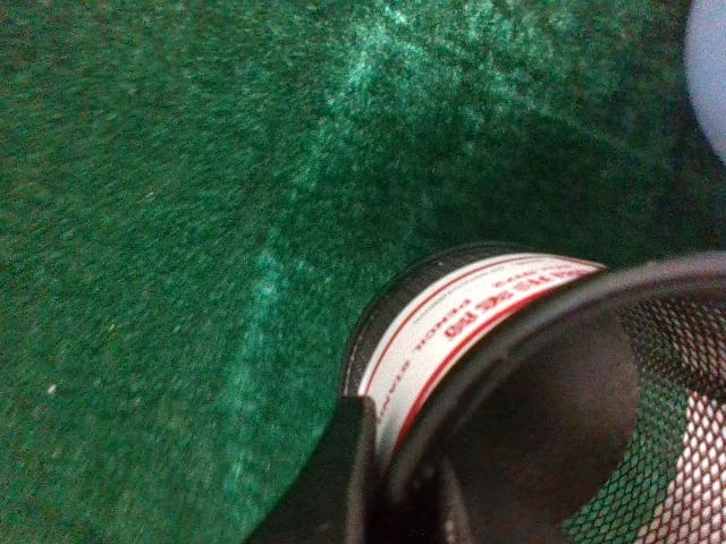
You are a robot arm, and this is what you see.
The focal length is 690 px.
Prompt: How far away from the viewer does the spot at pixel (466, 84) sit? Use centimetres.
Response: The spot at pixel (466, 84) sits about 22.0 cm away.

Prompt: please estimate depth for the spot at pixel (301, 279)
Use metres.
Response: About 0.223 m from the camera.

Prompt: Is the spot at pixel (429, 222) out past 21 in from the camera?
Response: nope

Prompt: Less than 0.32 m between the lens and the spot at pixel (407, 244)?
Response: yep

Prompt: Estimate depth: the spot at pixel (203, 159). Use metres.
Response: Its depth is about 0.220 m.

